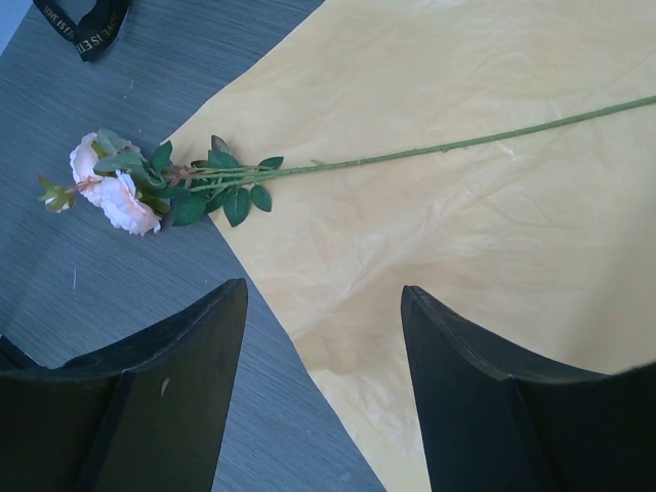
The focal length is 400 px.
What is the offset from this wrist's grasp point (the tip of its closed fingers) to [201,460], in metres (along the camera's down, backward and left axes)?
(0.037, 0.048, 0.030)

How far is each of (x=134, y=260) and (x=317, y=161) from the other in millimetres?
228

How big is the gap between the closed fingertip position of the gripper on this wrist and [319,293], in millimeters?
225

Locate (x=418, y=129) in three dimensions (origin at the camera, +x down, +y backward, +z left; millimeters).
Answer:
(-111, -383, -85)

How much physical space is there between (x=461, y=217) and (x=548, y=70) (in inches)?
6.25

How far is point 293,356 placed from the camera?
1.220 ft

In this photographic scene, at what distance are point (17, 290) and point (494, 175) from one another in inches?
21.32

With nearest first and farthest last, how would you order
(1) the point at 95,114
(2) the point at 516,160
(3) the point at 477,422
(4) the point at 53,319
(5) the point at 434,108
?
(3) the point at 477,422 → (2) the point at 516,160 → (5) the point at 434,108 → (4) the point at 53,319 → (1) the point at 95,114

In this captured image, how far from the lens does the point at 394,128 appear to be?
1.278 ft

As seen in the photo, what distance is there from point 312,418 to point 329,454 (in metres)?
0.033

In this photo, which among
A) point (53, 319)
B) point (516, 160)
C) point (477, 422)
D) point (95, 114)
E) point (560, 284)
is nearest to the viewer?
point (477, 422)

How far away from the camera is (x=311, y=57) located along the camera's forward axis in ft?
1.416

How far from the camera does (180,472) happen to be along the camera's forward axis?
0.289ft

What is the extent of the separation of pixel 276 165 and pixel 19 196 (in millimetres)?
348

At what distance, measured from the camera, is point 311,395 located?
0.360 metres

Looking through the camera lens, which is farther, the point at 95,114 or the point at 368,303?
the point at 95,114

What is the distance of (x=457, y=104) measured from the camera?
0.378 meters

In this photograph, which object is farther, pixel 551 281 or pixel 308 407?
pixel 308 407

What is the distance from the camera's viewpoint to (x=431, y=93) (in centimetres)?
38.7

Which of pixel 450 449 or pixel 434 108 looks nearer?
pixel 450 449

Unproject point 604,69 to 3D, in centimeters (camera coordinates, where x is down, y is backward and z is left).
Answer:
(-15.5, -35.0, -24.2)

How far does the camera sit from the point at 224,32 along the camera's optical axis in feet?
1.544

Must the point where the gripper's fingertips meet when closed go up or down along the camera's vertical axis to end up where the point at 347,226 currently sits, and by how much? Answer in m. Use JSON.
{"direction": "up", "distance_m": 0.036}

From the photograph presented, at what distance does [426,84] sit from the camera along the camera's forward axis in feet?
1.281

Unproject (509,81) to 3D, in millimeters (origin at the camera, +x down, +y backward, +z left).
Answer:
(-152, -369, -167)

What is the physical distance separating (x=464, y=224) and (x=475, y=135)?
0.085 metres

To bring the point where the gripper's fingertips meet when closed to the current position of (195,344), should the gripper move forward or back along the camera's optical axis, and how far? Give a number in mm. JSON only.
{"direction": "back", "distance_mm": 54}
